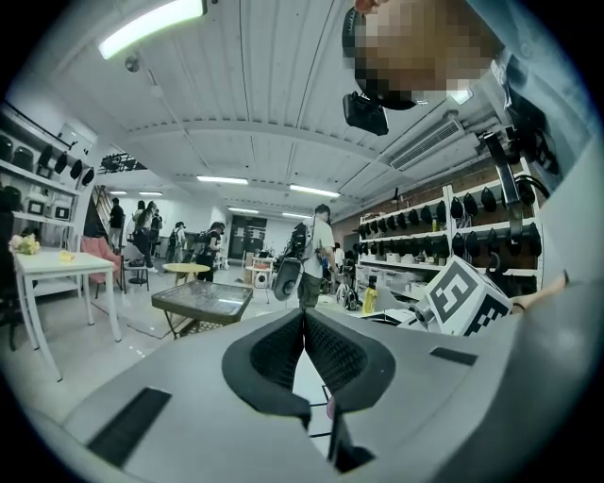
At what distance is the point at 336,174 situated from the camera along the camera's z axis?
3.194 metres

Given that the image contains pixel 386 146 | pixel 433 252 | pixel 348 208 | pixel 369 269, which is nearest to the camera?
pixel 433 252

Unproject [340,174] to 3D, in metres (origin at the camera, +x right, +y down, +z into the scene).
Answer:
(0.921, -1.549, 3.137)

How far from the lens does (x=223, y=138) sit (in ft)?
6.815

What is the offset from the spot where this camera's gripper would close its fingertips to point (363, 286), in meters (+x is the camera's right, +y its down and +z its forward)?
(1.342, 0.962, 2.744)

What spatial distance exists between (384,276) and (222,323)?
2.407m

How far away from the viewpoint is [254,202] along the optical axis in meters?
4.907

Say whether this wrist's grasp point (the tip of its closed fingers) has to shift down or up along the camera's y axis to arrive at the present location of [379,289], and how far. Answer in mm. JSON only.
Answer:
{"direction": "down", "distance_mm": 443}

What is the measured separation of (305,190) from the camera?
3.257m

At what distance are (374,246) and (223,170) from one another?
13.039 feet

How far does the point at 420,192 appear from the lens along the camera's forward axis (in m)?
2.290

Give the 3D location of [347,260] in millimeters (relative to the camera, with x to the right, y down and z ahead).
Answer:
(1474, 681, 4372)

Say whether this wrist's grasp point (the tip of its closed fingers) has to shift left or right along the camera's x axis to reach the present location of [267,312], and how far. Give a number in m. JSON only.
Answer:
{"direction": "left", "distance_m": 0.565}

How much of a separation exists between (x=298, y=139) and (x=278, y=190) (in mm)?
2111

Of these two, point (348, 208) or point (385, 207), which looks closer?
point (385, 207)

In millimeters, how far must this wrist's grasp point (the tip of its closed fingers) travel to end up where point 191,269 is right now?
1905

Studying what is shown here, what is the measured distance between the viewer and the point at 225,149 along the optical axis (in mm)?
2399

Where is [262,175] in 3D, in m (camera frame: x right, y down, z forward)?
(-1.003, -1.664, 3.485)

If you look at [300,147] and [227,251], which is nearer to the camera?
[300,147]

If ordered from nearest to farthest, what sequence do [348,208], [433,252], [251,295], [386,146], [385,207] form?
[251,295] → [433,252] → [386,146] → [385,207] → [348,208]

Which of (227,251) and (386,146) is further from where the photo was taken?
(227,251)

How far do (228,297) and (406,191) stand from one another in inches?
142.91

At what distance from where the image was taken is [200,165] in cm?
289.8

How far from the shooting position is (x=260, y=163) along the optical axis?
2.933 meters

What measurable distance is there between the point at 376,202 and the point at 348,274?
231.0 centimetres

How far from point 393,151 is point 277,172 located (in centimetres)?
252.8

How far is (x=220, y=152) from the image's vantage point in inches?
97.47
